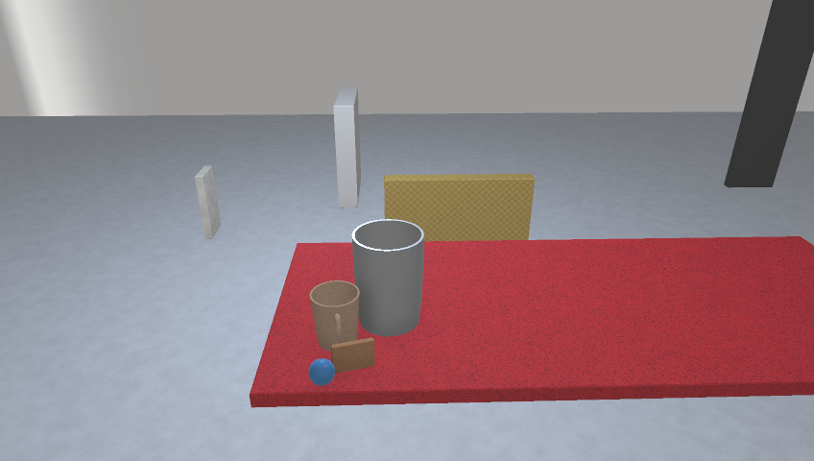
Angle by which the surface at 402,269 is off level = 90 deg
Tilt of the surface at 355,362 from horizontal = 90 deg
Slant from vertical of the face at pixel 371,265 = 0 deg
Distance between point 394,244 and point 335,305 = 0.16 m
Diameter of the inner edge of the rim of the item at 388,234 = 0.12 m
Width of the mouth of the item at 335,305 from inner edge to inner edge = 0.08 m
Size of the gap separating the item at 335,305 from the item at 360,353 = 0.01 m
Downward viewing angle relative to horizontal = 26 deg
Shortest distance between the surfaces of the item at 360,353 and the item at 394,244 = 0.07 m
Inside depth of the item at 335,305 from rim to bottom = 0.10 m
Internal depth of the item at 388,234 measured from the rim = 0.18 m
